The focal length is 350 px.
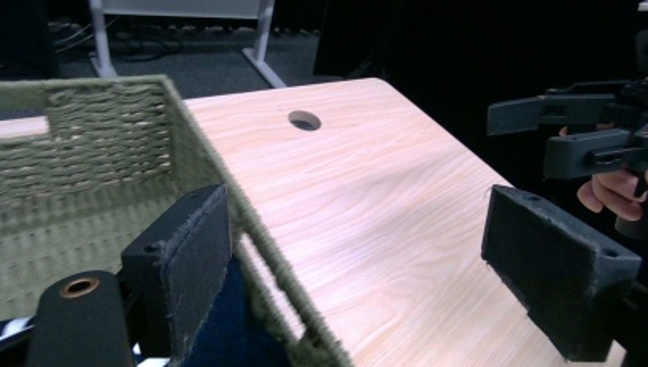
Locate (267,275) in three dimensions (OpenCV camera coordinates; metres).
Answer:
(-0.052, 0.085, 0.319)

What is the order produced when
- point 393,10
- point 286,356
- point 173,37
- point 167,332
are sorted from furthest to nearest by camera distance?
point 173,37
point 393,10
point 286,356
point 167,332

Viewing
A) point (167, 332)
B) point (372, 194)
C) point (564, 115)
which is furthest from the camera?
point (372, 194)

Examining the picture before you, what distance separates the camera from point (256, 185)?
0.39 m

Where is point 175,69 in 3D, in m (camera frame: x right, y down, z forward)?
(-0.738, -0.570, 1.714)

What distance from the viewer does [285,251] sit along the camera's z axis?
1.123 ft

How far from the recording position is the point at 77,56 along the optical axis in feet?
5.13

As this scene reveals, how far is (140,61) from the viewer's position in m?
1.68

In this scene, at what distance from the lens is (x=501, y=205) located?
0.09 meters

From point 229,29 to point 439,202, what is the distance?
83.18 inches

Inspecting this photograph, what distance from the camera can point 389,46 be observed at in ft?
5.36

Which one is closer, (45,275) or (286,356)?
(286,356)

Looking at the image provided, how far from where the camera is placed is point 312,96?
565mm

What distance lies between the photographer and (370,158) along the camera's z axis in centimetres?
49.2

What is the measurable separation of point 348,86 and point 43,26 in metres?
1.13

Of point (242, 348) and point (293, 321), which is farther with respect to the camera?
point (293, 321)

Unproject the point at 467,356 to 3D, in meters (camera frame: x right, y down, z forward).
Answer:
(0.134, 0.161, 0.318)

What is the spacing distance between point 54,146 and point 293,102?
323 mm

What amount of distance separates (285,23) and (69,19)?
1.24m

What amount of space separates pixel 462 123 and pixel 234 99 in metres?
1.32

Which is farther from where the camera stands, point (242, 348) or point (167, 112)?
point (167, 112)

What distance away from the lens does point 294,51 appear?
2219 millimetres

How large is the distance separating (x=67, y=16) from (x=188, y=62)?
1.831 feet
